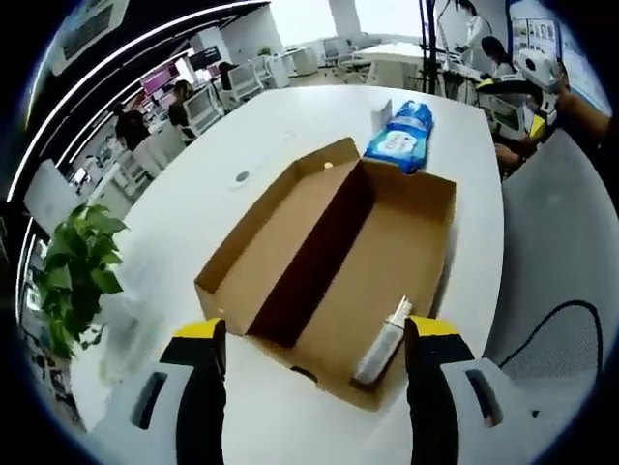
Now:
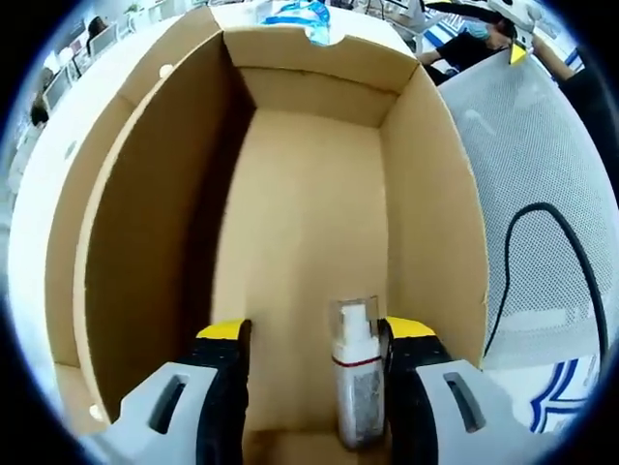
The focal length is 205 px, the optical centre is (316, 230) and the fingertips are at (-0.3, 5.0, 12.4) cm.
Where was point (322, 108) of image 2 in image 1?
[411, 206]
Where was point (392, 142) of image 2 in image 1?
[442, 234]
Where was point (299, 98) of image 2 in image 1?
[399, 197]
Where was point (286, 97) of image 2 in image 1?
[392, 195]
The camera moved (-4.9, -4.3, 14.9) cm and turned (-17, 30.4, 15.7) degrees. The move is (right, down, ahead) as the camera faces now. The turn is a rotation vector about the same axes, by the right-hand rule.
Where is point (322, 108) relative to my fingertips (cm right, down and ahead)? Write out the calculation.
Match in image 1: (411, 206)
Lens distortion: too large to triangulate
Depth by eye ≈ 16.6 cm
Right of the camera ≈ 0.5 cm
Down from the camera ≈ -11.3 cm
From the fingertips = (right, down, depth) − fingertips = (0.5, -11.3, 16.6) − (-0.3, 5.0, 12.4) = (0.8, -16.3, 4.2) cm
Would the fingertips close on that exact spot? no
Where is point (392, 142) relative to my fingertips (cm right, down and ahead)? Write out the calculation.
Match in image 1: (442, 234)
Lens distortion: too large to triangulate
Depth by eye ≈ 15.8 cm
Right of the camera ≈ 6.6 cm
Down from the camera ≈ -7.6 cm
From the fingertips = (right, down, depth) − fingertips = (6.6, -7.6, 15.8) − (-0.3, 5.0, 12.4) = (6.9, -12.6, 3.4) cm
Would the fingertips close on that exact spot? no
